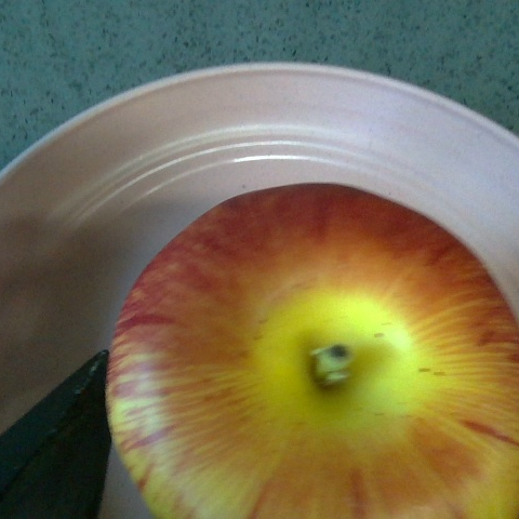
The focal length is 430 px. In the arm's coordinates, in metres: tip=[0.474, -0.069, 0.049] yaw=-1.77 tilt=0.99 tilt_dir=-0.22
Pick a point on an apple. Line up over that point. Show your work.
Apple: at (319, 359)
Where the gripper would land: (274, 356)
Gap right in the image: about 0.001 m
Gap up in the image: about -0.011 m
Image right, in the arm's axes = (cos(yaw), sin(yaw)) = (cos(-1.77), sin(-1.77)) = (-0.198, -0.980)
Image up, in the arm's axes = (-sin(yaw), cos(yaw)) = (0.980, -0.198)
Move = gap right * image right + gap up * image up = 0.001 * (-0.198, -0.980) + (-0.011) * (0.980, -0.198) = (-0.011, 0.001) m
Target = tip + move = (0.474, -0.069) + (-0.011, 0.001) = (0.463, -0.068) m
Length of the move = sqrt((-0.011)^2 + 0.001^2) = 0.011 m
Already lined up (within 0.02 m)? 0.011 < 0.02, so yes
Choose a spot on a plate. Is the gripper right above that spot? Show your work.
Plate: at (14, 300)
Where the gripper would land: (274, 356)
Gap right in the image: about -0.069 m
Gap up in the image: about 0.017 m
Image right, in the arm's axes = (cos(yaw), sin(yaw)) = (cos(-1.77), sin(-1.77)) = (-0.198, -0.980)
Image up, in the arm's axes = (-sin(yaw), cos(yaw)) = (0.980, -0.198)
Move = gap right * image right + gap up * image up = -0.069 * (-0.198, -0.980) + 0.017 * (0.980, -0.198) = (0.030, 0.064) m
Target = tip + move = (0.474, -0.069) + (0.030, 0.064) = (0.504, -0.005) m
Length of the move = sqrt(0.030^2 + 0.064^2) = 0.071 m
Lined up (within 0.02 m)? 0.071 >= 0.02, so no
